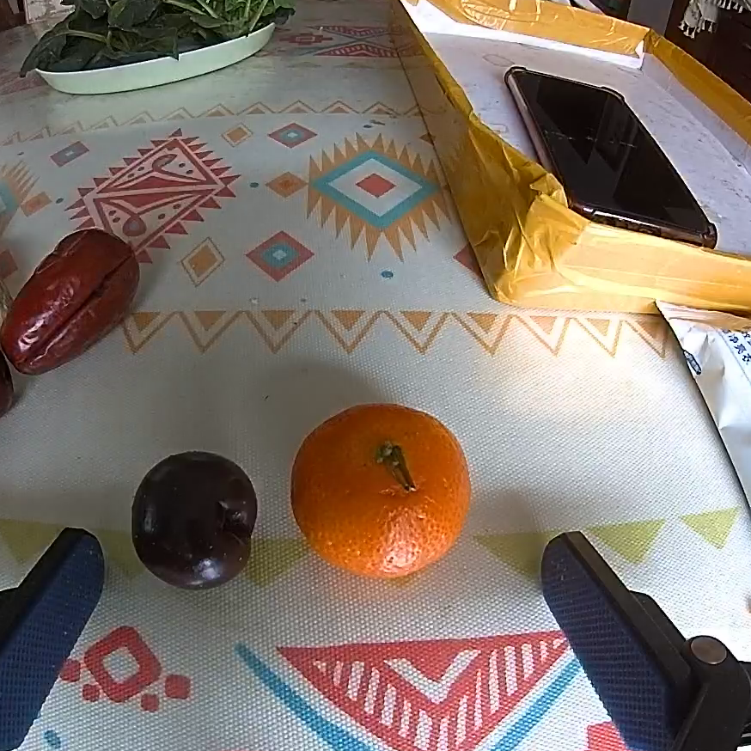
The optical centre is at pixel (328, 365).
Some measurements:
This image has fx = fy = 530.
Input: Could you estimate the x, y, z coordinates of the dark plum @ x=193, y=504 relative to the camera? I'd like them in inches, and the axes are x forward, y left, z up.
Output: (3.9, 1.0, -0.9)
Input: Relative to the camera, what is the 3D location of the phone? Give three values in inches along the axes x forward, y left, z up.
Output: (7.7, -5.1, 3.8)
